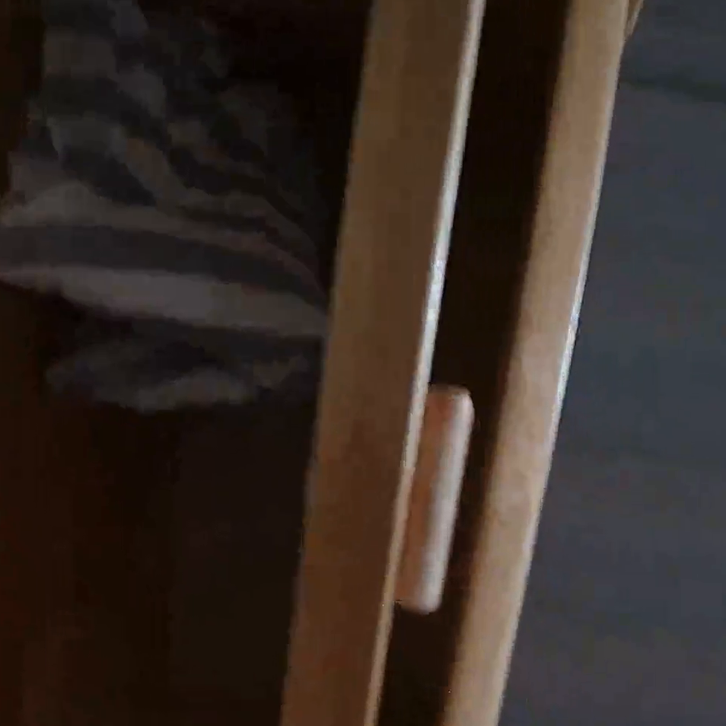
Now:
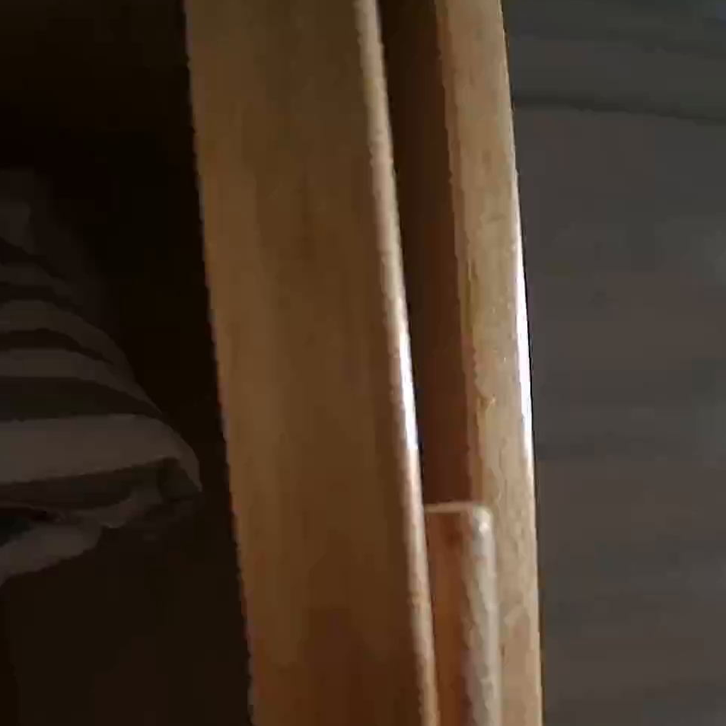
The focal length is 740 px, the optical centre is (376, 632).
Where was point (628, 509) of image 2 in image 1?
out of view
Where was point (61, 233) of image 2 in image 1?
[293, 145]
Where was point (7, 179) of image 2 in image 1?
[259, 93]
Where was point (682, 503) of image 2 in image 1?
out of view
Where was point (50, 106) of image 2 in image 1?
[311, 38]
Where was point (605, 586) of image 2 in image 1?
out of view
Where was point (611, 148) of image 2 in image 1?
out of view
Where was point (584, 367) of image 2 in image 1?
out of view
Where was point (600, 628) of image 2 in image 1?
out of view
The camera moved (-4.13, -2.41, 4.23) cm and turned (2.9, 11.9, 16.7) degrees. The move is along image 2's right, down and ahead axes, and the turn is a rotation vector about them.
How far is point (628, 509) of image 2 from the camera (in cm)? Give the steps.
Match in image 1: out of view, so can't triangulate
Depth ≈ 107.0 cm
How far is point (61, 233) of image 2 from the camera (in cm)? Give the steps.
Match in image 1: (293, 145)
Lens distortion: too large to triangulate
Depth ≈ 25.7 cm
